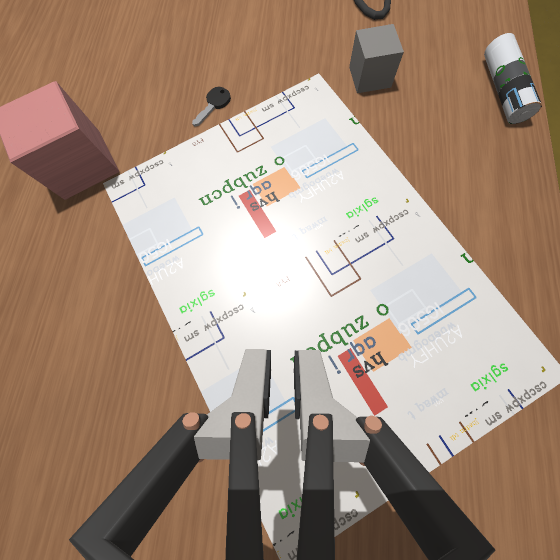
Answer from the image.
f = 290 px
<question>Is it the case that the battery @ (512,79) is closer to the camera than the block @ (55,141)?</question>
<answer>no</answer>
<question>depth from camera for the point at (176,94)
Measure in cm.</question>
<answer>around 25.9 centimetres</answer>
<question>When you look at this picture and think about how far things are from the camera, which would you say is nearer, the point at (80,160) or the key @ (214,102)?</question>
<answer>the point at (80,160)</answer>
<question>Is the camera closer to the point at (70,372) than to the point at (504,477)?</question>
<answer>no</answer>
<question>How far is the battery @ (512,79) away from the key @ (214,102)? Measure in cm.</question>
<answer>around 23.8 centimetres</answer>
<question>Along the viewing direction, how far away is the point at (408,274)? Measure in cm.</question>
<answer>around 20.5 centimetres</answer>
